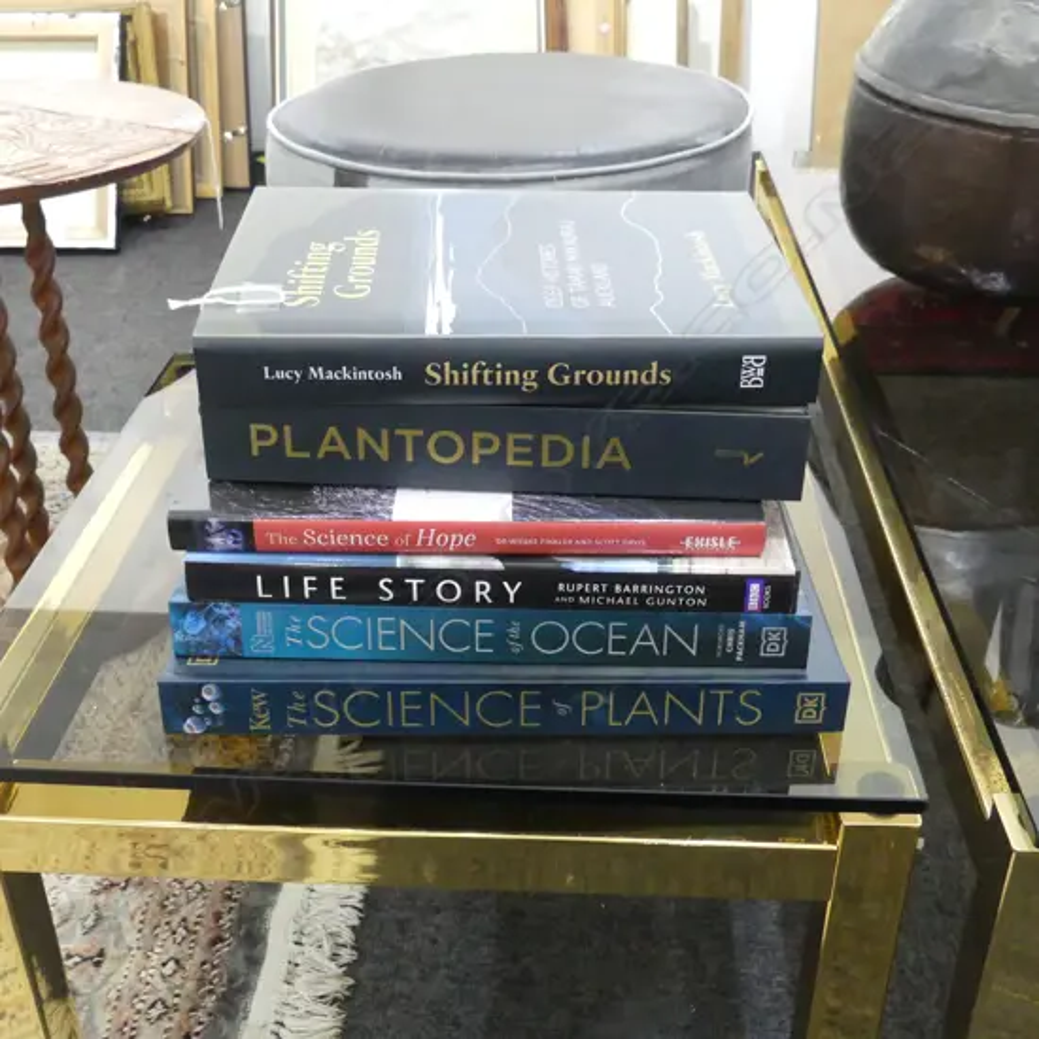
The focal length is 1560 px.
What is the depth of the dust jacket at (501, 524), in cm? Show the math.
Edge pixels: (167, 516), (764, 528)
Real span ≈ 29.3 cm
Apparent span = √((764 − 167)² + (528 − 516)²) = 597 px
Distance = focal length × real span ÷ apparent span = 1560 × 29.3 ÷ 597 = 76.6 cm
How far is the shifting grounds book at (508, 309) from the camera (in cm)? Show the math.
Edge pixels: (198, 313), (817, 321)
Real span ≈ 29.8 cm
Apparent span = √((817 − 198)² + (321 − 313)²) = 619 px
Distance = focal length × real span ÷ apparent span = 1560 × 29.8 ÷ 619 = 75.1 cm
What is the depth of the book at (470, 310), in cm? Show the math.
Edge pixels: (199, 314), (818, 322)
Real span ≈ 29.9 cm
Apparent span = √((818 − 199)² + (322 − 314)²) = 619 px
Distance = focal length × real span ÷ apparent span = 1560 × 29.9 ÷ 619 = 75.4 cm
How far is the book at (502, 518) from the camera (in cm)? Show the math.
Edge pixels: (167, 518), (766, 522)
Real span ≈ 29.4 cm
Apparent span = √((766 − 167)² + (522 − 518)²) = 599 px
Distance = focal length × real span ÷ apparent span = 1560 × 29.4 ÷ 599 = 76.6 cm
